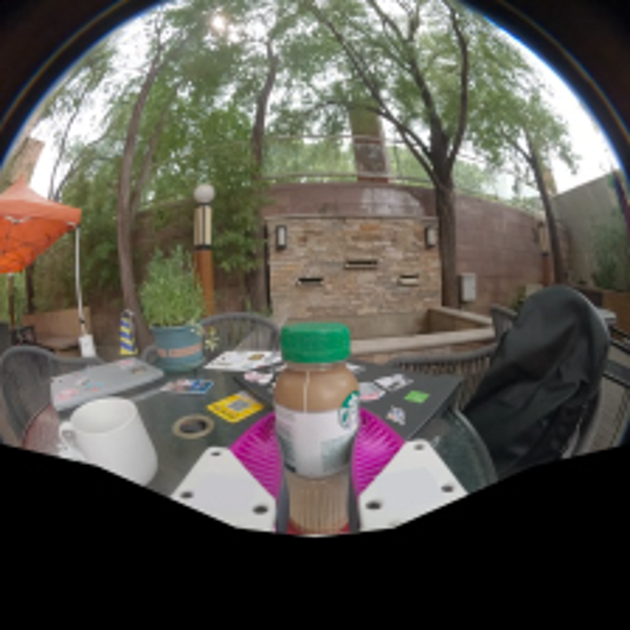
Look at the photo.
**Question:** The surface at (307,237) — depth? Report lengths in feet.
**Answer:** Roughly 10.9 feet.

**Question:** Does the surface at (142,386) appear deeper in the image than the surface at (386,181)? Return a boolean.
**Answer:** False

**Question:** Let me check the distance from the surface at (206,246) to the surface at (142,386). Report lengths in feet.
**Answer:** roughly 7.7 feet

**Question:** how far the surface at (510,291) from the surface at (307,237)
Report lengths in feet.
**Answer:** About 13.2 feet.

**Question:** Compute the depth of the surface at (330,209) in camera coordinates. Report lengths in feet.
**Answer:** The surface at (330,209) sits about 11.0 feet away.

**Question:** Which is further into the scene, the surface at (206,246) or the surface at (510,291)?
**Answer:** The surface at (510,291), it's more distant.

